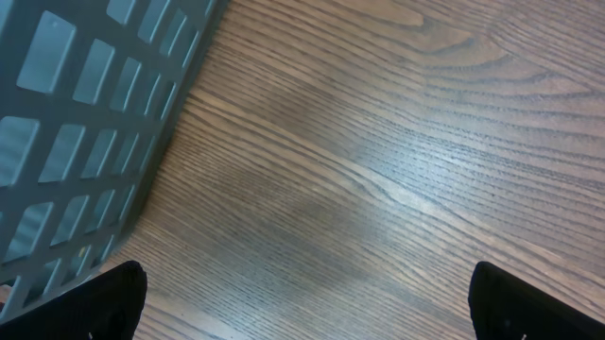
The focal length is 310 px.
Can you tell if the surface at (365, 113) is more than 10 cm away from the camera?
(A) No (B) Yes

B

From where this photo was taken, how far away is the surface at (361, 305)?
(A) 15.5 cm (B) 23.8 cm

B

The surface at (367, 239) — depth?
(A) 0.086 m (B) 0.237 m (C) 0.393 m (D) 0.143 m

B

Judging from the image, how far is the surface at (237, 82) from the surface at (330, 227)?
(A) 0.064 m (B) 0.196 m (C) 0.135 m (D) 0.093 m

C

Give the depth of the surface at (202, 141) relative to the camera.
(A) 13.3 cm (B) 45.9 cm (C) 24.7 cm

C

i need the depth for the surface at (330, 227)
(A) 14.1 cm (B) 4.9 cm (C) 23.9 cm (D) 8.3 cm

C

